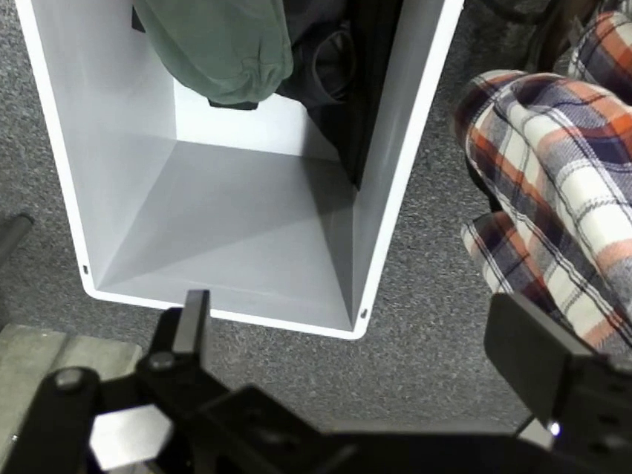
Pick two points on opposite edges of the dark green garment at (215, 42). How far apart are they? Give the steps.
Real span ~ 17.8 cm
Endpoints: (151, 42), (290, 42)
Apparent span = 290 - 151 = 139 px
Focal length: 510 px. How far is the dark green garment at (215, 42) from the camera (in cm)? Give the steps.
Distance = focal length * real span / apparent span = 510 * 17.8 / 139 = 65.3 cm
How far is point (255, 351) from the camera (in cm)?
196.4
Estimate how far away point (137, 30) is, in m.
0.735
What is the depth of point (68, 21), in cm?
54.0
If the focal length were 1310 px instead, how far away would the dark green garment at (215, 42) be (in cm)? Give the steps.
Distance = focal length * real span / apparent span = 1310 * 17.8 / 139 = 167.8 cm
